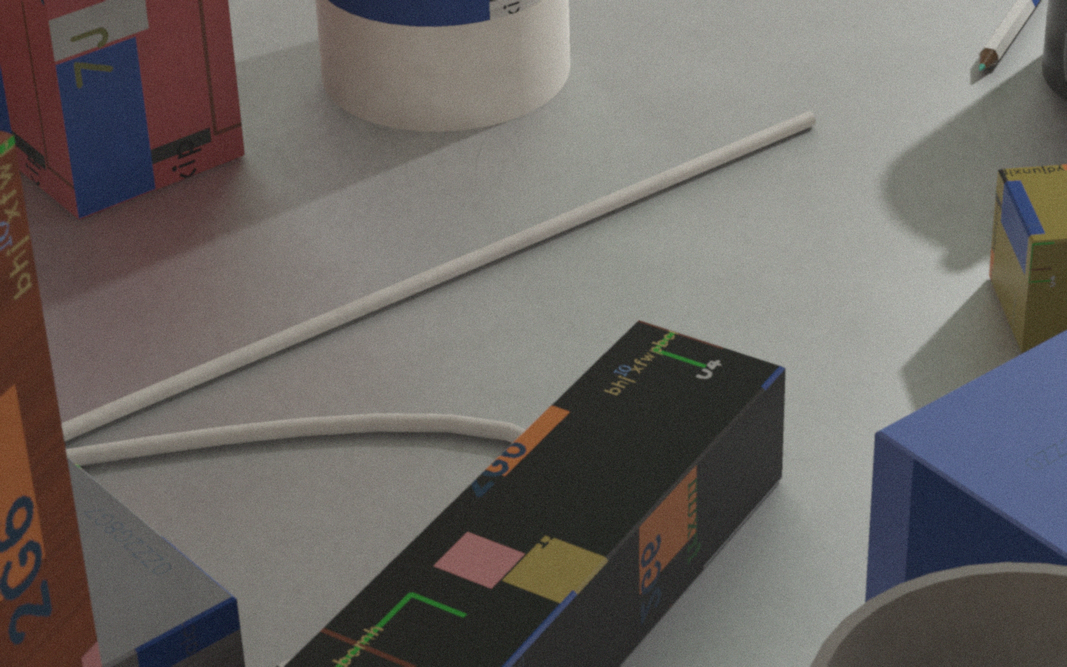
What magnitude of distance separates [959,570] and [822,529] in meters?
0.170

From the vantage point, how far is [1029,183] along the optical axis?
766 mm

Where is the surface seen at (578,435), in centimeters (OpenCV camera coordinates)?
(1.2, 2.7, 67.1)

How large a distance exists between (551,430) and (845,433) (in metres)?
0.103

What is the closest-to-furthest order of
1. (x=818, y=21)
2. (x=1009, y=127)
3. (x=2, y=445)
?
(x=2, y=445)
(x=1009, y=127)
(x=818, y=21)

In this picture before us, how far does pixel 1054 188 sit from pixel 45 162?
0.323 meters

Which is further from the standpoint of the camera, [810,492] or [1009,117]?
[1009,117]

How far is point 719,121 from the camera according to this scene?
2.885ft

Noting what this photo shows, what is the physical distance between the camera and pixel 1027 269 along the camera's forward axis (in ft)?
2.451

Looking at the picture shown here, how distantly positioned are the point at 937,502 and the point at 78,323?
0.299m

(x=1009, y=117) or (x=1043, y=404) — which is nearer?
(x=1043, y=404)

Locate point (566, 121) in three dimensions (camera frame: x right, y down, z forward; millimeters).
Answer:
(11, -72, 882)

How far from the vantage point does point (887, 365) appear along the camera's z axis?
2.492ft

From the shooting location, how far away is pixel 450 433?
0.738 meters

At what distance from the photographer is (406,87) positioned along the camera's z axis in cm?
87.1

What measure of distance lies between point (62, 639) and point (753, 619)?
287 millimetres

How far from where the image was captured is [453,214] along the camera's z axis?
2.740 feet

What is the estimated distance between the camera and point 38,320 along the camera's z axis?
1.271 ft

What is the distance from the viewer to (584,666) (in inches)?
25.05

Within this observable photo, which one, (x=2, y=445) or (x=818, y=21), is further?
(x=818, y=21)

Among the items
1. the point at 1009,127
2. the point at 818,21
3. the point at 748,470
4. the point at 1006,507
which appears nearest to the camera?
the point at 1006,507

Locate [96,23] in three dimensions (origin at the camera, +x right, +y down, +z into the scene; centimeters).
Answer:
(-13.7, -9.7, 80.8)

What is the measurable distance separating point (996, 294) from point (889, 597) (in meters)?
0.283
